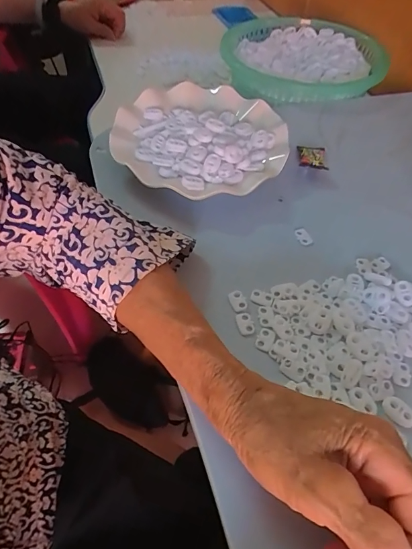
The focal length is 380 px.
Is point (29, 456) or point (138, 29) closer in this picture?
point (29, 456)

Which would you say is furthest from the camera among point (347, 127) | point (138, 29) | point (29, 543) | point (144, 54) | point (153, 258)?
point (138, 29)

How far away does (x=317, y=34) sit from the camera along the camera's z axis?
2.140 ft

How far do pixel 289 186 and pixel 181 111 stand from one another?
15.5 cm

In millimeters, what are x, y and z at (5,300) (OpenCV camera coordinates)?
(-648, 83, 1217)

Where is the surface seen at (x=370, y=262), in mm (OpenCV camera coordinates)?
(149, -11, 344)

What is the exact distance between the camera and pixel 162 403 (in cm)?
97.5

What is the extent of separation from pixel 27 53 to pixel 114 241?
85.1cm

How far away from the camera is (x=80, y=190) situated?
0.979ft

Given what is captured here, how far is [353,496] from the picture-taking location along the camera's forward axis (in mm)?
166

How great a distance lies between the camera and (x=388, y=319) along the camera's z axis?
305 mm

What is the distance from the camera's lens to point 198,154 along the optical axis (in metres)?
0.383

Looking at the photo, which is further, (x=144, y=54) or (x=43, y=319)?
(x=43, y=319)

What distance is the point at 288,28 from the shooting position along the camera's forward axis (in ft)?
2.171

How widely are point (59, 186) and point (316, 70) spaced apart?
1.548 feet

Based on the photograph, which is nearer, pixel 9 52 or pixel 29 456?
pixel 29 456

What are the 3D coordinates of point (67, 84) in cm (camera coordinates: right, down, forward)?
(-32.3, -44.2, 88.1)

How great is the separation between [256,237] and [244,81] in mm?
319

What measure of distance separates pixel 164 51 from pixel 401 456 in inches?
32.49

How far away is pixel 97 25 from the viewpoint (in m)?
0.768

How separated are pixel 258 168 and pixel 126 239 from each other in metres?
0.177

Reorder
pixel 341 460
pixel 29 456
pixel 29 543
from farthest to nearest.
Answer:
pixel 29 456, pixel 29 543, pixel 341 460

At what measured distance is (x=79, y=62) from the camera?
826mm
